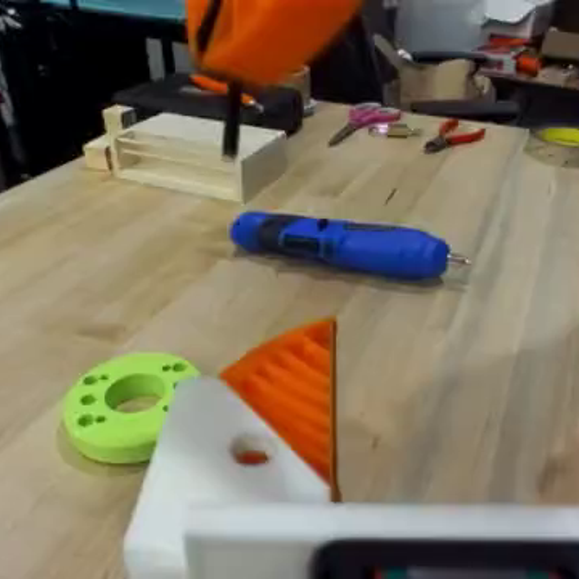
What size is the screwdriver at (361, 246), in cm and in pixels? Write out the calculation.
Real size ≈ 23.0 cm
Endpoints: (230, 228), (469, 262)
Size in pixels = √((469 − 230)² + (262 − 228)²) = 241 px
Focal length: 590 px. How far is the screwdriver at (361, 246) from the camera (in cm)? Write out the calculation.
Distance = focal length × real size / size in pixels = 590 × 23.0 / 241 = 56.3 cm
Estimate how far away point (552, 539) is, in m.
0.103
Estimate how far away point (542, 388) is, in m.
0.417
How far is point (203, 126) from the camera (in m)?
0.743
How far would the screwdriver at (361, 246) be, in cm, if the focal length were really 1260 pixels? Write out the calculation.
Distance = focal length × real size / size in pixels = 1260 × 23.0 / 241 = 120.2 cm
